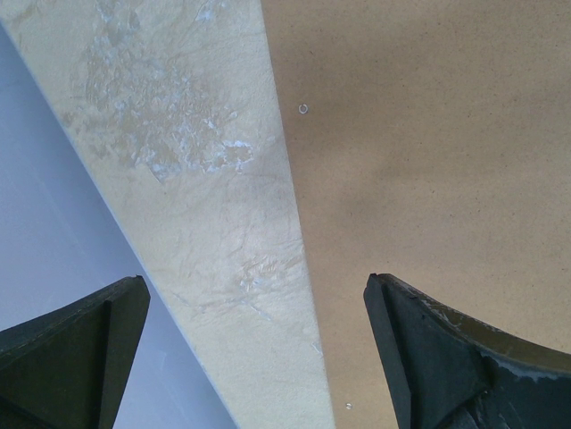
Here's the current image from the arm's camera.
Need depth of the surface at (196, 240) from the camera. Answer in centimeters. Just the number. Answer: 25.4
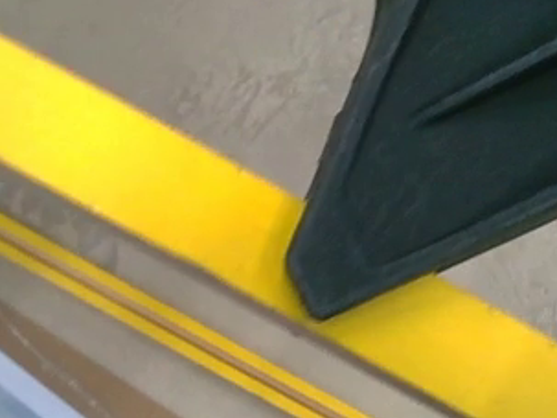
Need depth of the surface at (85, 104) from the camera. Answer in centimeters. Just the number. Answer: 13.9
